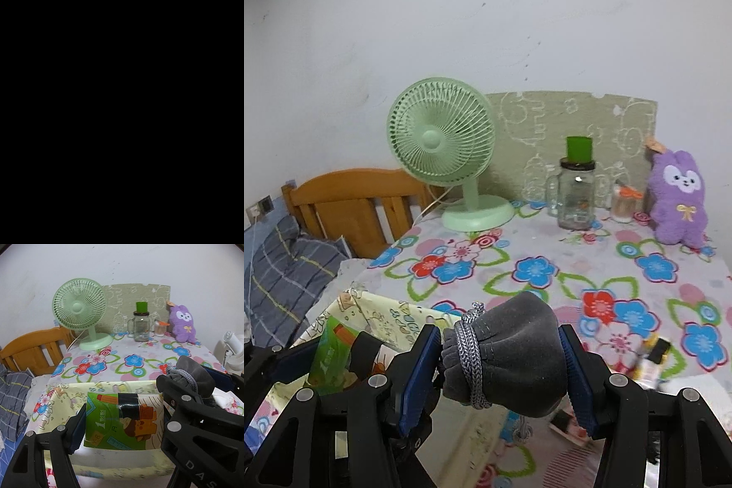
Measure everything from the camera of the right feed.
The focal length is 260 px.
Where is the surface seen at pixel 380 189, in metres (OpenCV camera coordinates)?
(-0.349, -0.180, 0.775)

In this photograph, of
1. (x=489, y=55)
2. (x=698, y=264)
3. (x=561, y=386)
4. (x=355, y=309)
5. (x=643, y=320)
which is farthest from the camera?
(x=489, y=55)

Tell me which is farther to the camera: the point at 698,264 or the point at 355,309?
the point at 698,264

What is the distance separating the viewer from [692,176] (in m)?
0.403

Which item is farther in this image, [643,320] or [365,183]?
[365,183]

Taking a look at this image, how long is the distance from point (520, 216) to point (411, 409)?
53.9cm

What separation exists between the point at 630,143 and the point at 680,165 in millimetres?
129

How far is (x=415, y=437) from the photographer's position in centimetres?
7.8

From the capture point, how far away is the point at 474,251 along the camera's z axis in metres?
0.477

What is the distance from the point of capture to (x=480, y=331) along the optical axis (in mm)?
103

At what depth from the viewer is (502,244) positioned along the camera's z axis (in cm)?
48.9

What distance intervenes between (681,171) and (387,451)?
0.602 m

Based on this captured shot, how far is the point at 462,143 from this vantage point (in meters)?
0.418

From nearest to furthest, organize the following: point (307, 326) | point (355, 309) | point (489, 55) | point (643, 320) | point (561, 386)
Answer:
point (561, 386)
point (355, 309)
point (643, 320)
point (489, 55)
point (307, 326)

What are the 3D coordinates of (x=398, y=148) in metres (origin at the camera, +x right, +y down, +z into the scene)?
(-0.175, -0.190, 0.460)

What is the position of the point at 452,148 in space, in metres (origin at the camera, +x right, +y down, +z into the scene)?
(-0.061, -0.165, 0.424)

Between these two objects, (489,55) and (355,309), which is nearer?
(355,309)

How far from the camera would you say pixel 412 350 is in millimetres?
92

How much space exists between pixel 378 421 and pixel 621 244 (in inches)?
19.21

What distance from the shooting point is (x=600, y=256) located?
419mm

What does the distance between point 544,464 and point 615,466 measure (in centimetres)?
19.2

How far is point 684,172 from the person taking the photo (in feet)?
1.344

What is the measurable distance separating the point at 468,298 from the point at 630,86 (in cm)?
55.0
